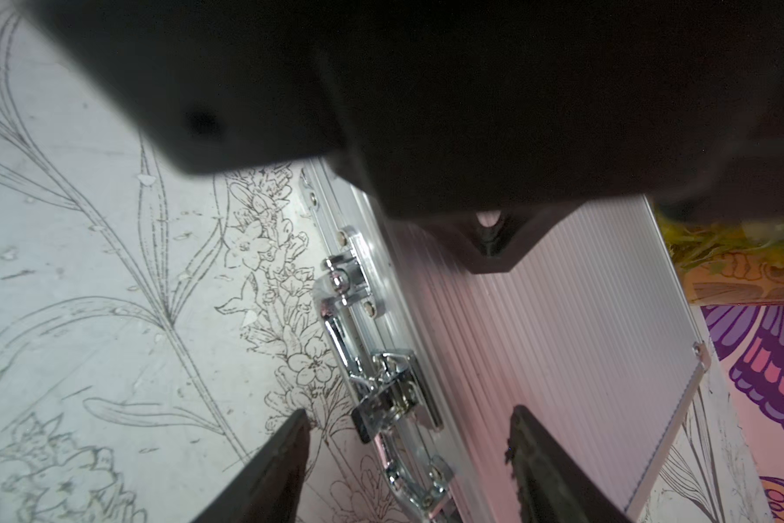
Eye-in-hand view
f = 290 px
How far forward along the tool axis does the chrome latch located at 389,394 sit relative to the gripper's fingertips, in centimetres? 1.9
what's the forward distance to the case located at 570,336 from the fingertips along the gripper's pointing direction
Report lengths in centimetres. 5.2
The chrome latch located at 389,394 sideways from the fingers: how far, in centimetres? Positive means right. -0.9
